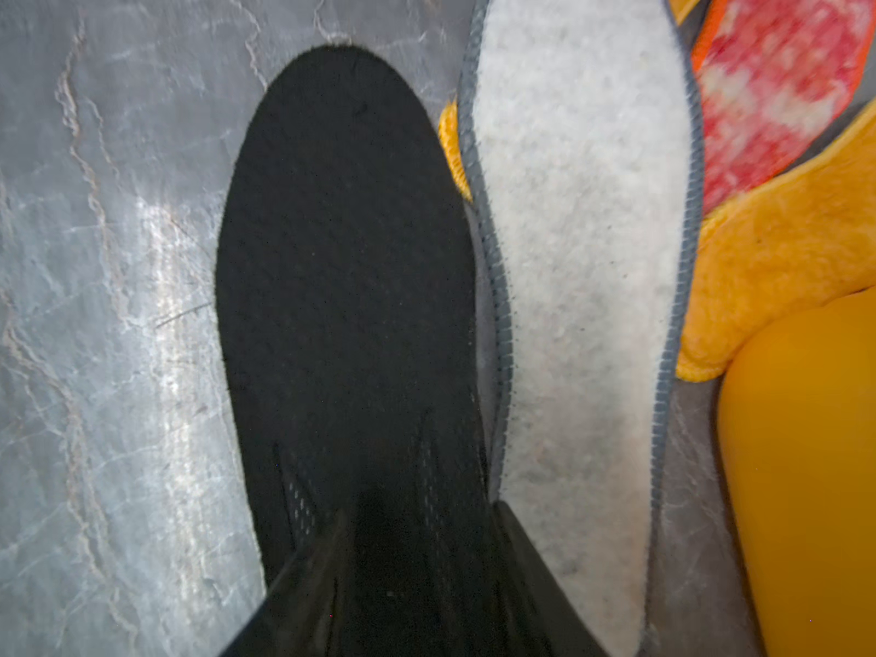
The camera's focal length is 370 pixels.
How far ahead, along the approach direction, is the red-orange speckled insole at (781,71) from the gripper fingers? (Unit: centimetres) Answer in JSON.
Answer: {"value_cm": 12.3}
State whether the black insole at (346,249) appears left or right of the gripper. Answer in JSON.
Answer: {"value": "left"}
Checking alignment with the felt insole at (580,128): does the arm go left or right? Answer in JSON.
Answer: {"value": "right"}
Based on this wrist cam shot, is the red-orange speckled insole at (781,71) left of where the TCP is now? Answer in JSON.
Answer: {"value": false}
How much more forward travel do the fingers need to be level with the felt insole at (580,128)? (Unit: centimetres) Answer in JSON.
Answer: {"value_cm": 7.5}
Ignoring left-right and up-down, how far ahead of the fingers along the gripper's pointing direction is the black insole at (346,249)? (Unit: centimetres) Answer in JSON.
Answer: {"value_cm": 5.3}
